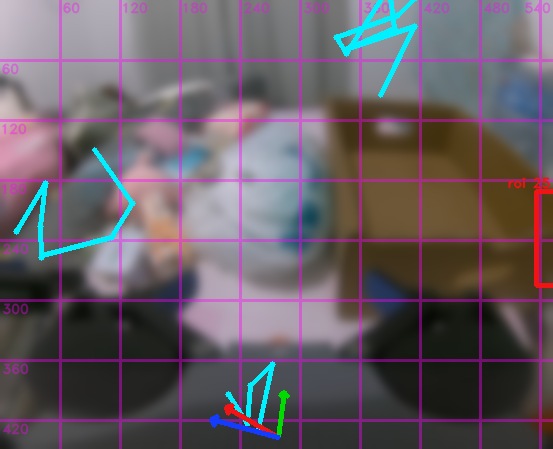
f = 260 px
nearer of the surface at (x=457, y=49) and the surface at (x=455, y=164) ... the surface at (x=455, y=164)
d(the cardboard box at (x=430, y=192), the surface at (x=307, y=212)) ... 26.4 centimeters
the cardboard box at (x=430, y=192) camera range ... 37.7 centimeters
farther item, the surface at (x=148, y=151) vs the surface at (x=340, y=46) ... the surface at (x=340, y=46)
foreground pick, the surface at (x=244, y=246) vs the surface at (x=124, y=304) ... the surface at (x=124, y=304)
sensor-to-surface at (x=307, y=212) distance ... 24.7 centimeters
